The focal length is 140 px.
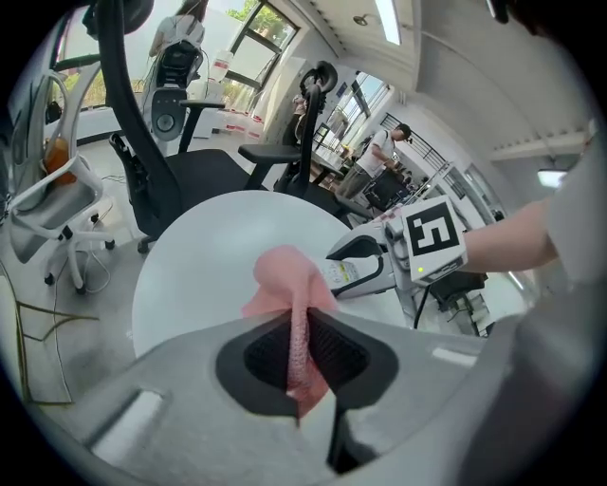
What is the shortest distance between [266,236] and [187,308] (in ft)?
0.506

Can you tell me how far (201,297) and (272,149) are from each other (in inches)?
16.94

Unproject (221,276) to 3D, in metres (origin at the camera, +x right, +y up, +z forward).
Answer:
(-0.098, -0.045, 0.158)

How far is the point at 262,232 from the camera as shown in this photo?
9.33 inches

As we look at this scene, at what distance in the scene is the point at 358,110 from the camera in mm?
3416

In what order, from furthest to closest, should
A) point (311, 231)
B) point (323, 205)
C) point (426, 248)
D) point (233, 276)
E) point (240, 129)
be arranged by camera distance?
point (240, 129), point (323, 205), point (311, 231), point (233, 276), point (426, 248)

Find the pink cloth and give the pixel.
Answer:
[290,286]

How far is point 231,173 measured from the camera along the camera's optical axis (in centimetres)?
64.3

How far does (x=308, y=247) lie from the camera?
0.276 meters

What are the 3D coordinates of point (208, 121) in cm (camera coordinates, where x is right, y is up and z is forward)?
(-136.0, 171.8, 149.0)

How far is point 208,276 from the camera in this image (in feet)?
0.488

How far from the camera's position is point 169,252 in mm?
135

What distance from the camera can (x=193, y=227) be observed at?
172mm

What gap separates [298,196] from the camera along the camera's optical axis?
713 millimetres

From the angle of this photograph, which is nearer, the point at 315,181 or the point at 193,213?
the point at 193,213

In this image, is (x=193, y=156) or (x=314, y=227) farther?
(x=193, y=156)

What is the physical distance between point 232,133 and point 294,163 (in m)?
2.299

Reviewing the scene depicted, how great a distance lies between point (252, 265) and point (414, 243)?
205 mm
